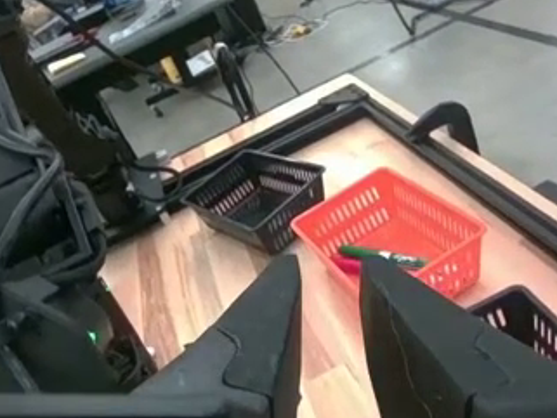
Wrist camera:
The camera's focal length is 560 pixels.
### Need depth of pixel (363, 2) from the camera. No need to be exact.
4.0 m

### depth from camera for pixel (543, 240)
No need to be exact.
0.5 m

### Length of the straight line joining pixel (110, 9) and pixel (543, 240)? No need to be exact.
1.3 m

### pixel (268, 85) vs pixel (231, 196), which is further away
Pixel (268, 85)

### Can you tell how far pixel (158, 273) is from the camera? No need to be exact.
0.7 m

